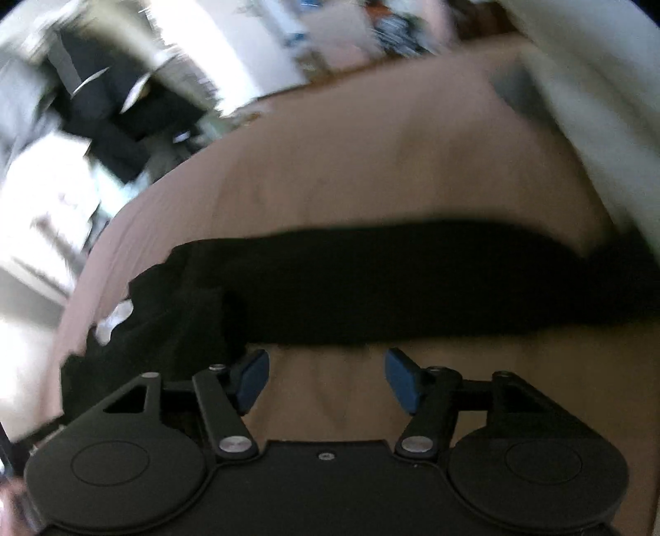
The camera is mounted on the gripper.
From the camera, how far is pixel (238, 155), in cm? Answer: Roughly 50.0 centimetres.
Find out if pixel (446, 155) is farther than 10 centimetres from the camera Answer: yes
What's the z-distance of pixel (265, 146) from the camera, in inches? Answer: I'd estimate 18.3 inches.
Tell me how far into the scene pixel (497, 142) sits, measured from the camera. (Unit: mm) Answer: The camera is 241 millimetres from pixel (497, 142).
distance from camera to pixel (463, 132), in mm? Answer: About 268 millimetres.
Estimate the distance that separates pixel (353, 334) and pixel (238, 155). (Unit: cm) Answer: They're about 42.8 centimetres apart.
